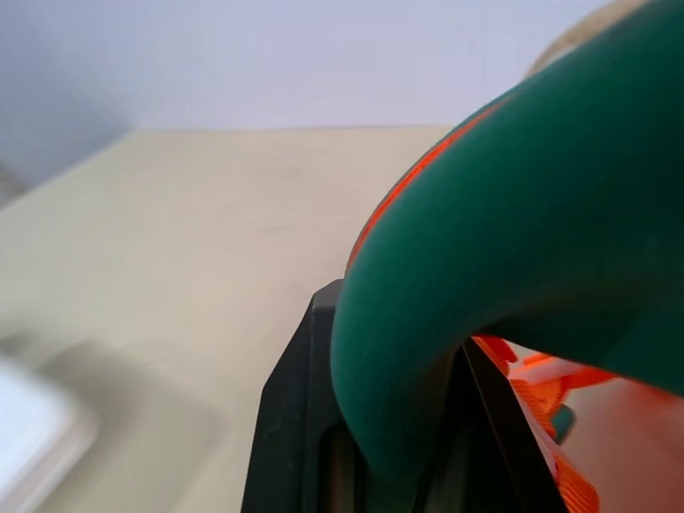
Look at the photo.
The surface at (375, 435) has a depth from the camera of 6.1 cm.
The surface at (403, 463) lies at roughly 6.4 cm from the camera.
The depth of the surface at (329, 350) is 6.7 cm.
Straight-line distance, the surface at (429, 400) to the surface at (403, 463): 1.1 cm.
